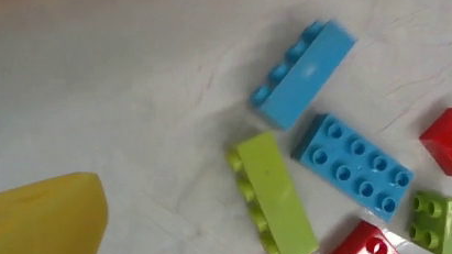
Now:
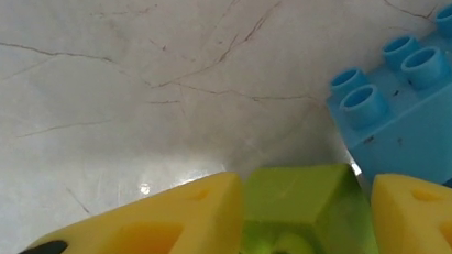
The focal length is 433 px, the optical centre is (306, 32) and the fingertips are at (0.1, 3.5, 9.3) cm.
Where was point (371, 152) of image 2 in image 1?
[271, 104]
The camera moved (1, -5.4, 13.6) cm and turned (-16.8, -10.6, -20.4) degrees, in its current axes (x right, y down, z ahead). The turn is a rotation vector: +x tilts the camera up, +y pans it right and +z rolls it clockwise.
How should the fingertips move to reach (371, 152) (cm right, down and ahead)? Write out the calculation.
Match in image 1: (271, 104)
Lens distortion: small
Corrected for the turn = (271, 104) rotated by (16.8, 10.6, 20.4) degrees = (350, -24)
Disparity in y = -24 - 152 = -176 px
Pixels from centre = -24 - 32 = -56 px
Depth = (focal length · move down - pixels from centre · move ahead) / disparity = (433 · (-5.4) - (-56) · 13.6) / (-176) = (-2338.2 - (-761.6)) / (-176) = -1576.6 / (-176) = 9.0 cm
Right of the camera = (x - centre x) · depth / focal length = (371 - 306) · 9.0 / 433 = 1.4 cm
Down from the camera = (y - centre y) · depth / focal length = (152 - 32) · 9.0 / 433 = 2.5 cm
Offset = (right, down, depth) - fingertips = (1.4, 2.5, 9.0) - (0.1, 3.5, 9.3) = (1.3, -1.0, -0.3) cm
Between the fingers? maybe
